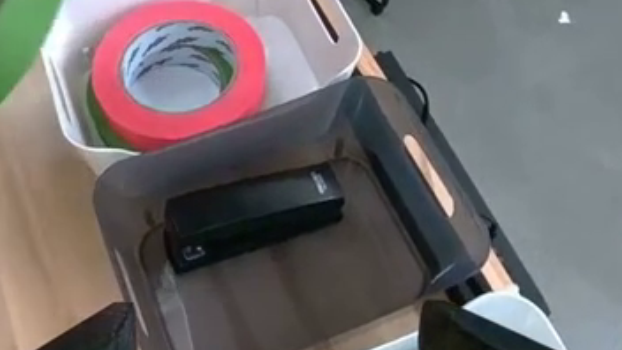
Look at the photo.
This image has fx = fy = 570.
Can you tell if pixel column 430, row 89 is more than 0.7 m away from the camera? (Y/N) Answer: Y
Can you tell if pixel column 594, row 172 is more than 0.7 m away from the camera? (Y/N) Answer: Y
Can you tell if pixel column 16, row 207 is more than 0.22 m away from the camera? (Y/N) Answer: Y
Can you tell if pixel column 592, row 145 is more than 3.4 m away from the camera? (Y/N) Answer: N
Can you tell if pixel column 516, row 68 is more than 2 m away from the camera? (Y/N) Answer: N
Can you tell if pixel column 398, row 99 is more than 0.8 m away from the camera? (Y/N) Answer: N
